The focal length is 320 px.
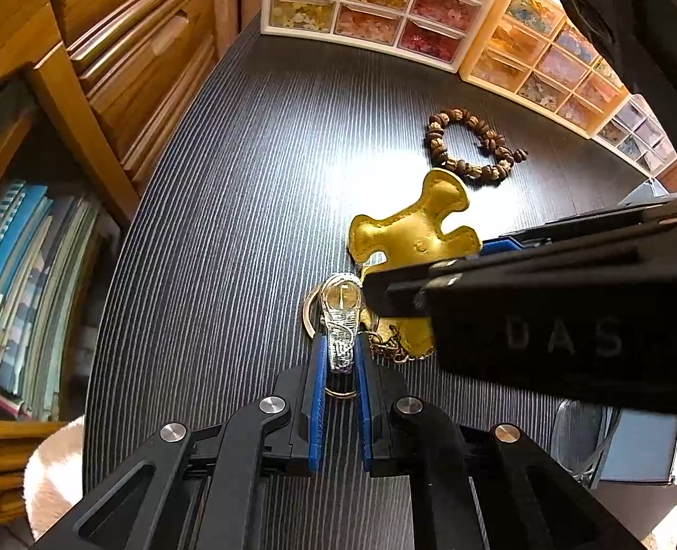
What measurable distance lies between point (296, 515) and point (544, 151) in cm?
31.0

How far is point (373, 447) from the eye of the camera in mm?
69

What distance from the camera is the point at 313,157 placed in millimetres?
170

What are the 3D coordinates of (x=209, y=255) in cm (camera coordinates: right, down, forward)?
(-6.0, -0.9, 14.0)

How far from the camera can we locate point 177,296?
13.0 cm

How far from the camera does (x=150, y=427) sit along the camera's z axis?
0.353 ft

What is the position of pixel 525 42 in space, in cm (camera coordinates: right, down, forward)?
(16.2, -19.9, 18.5)

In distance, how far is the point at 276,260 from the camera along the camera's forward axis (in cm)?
14.5

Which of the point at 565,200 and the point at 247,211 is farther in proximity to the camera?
the point at 565,200

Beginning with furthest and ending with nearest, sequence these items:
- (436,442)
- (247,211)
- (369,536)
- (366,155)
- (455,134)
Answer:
(455,134) → (366,155) → (247,211) → (369,536) → (436,442)

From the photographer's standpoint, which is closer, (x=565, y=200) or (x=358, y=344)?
(x=358, y=344)

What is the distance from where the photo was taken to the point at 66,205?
0.808 ft

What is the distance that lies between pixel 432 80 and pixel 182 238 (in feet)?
0.750

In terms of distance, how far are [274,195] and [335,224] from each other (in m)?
0.035

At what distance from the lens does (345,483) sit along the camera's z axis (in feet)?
0.378

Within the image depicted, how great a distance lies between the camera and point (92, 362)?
111 millimetres

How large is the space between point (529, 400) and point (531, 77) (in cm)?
27.6

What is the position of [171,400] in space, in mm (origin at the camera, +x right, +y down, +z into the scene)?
(-70, 53, 114)

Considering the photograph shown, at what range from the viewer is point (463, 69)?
228 millimetres

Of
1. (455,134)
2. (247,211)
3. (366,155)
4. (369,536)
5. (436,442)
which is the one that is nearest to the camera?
(436,442)

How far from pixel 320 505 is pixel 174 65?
52.9cm

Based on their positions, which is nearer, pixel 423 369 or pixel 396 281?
pixel 396 281

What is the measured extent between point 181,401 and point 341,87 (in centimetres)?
21.5
